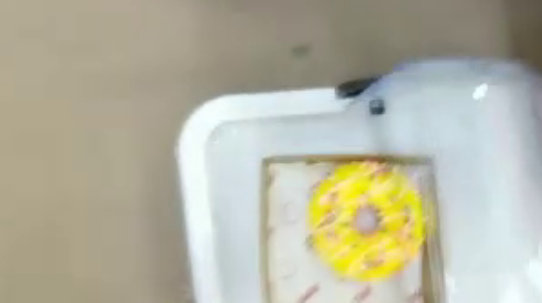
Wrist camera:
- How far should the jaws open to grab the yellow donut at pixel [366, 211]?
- about 9.0 cm
